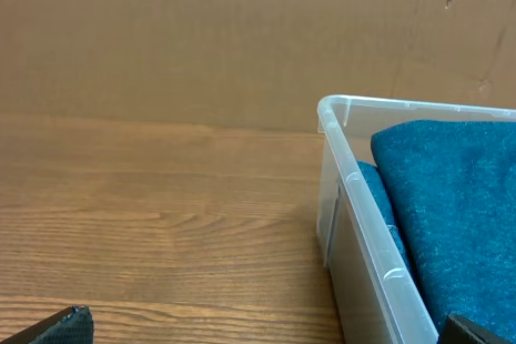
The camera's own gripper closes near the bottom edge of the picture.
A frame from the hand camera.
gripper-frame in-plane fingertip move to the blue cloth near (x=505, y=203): right 14.4 cm and down 2.3 cm
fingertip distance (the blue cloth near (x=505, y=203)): 19.0 cm
